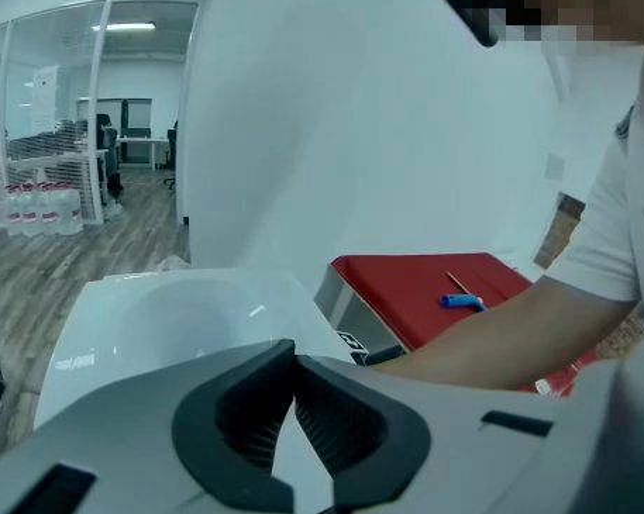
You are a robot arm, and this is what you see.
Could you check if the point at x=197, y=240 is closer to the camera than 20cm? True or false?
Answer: False.
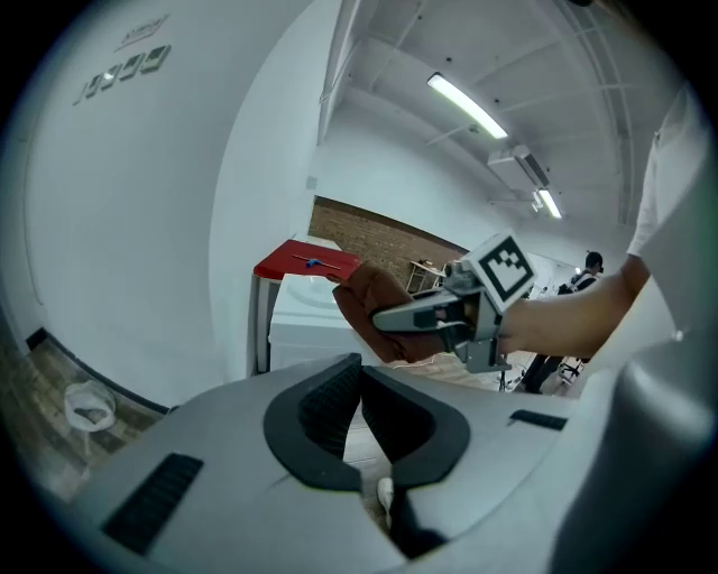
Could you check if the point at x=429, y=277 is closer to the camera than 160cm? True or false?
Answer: False.
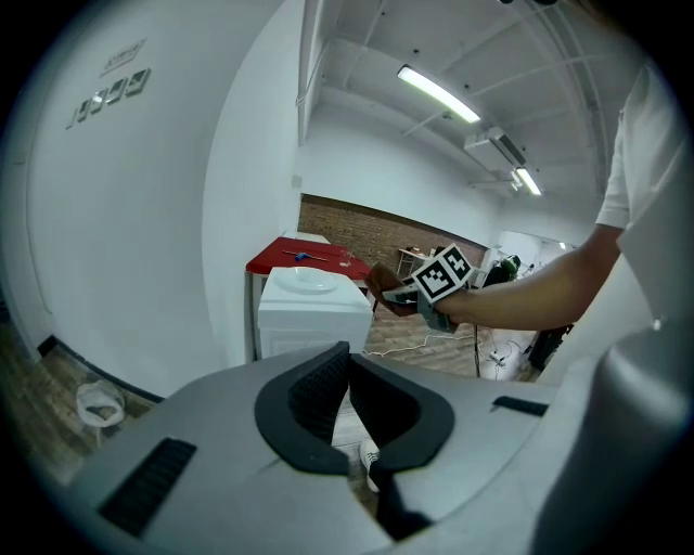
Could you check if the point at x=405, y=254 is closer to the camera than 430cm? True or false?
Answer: True.
